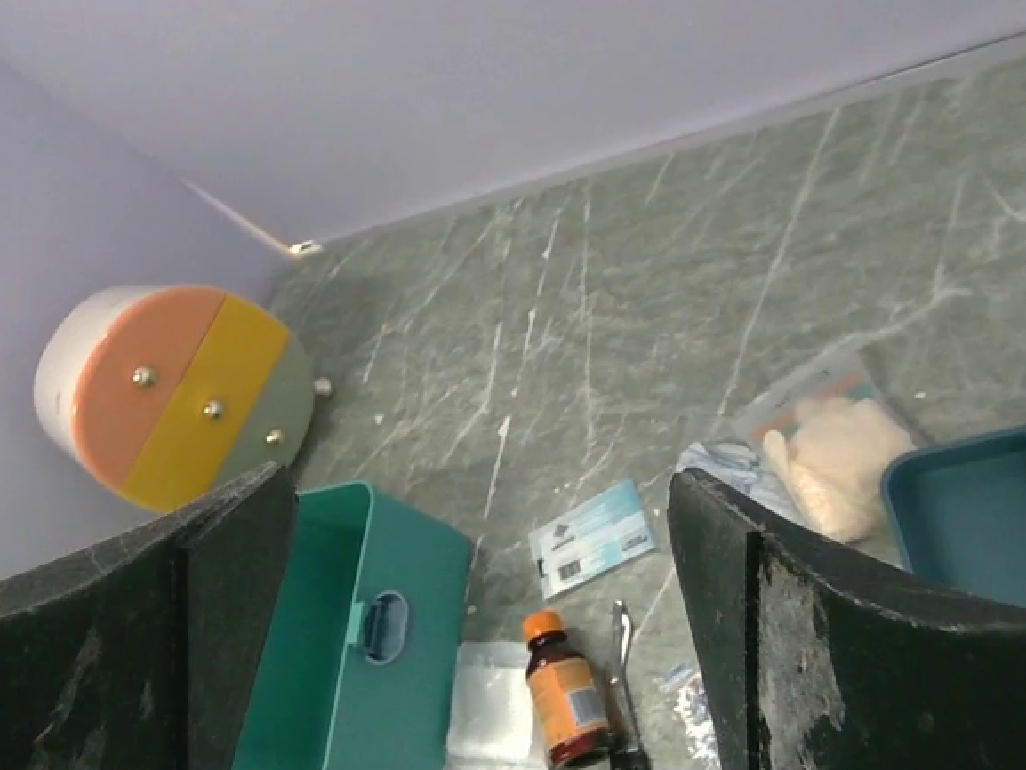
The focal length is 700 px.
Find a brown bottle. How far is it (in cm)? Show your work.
Position in the image: (568, 697)
Opposite edges: (532, 698), (592, 680)
Apparent size = √((592 − 532)² + (698 − 680)²) = 63 px
Real size ≈ 4.2 cm
Depth = focal length × real size / apparent size = 700 × 4.2 / 63 = 46.7 cm
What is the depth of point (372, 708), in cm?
47.4
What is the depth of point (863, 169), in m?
0.543
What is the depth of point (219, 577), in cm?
11.1
